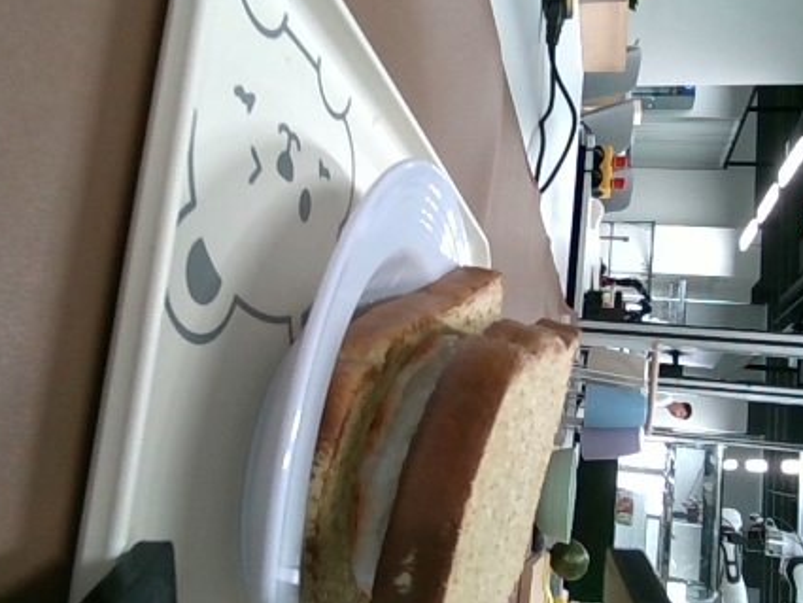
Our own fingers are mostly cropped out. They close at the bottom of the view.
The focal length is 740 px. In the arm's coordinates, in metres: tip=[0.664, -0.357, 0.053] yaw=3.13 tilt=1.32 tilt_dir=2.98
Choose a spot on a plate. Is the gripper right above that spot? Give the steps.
Plate: at (303, 471)
Spot straight below the gripper: (302, 575)
Gap right in the image ≈ 0.001 m
Gap up in the image ≈ 0.026 m
Image right, in the arm's axes = (cos(yaw), sin(yaw)) = (cos(3.13), sin(3.13)) = (-1.000, 0.012)
Image up, in the arm's axes = (-sin(yaw), cos(yaw)) = (-0.012, -1.000)
Move = gap right × image right + gap up × image up = 0.001 × (-1.000, 0.012) + 0.026 × (-0.012, -1.000) = (-0.001, -0.026) m
Goal = tip + move = (0.664, -0.357) + (-0.001, -0.026) = (0.663, -0.383) m
Length of the move = √((-0.001)² + (-0.026)²) = 0.026 m
Lined up (within 0.02 m)? 0.026 ≥ 0.02, so no
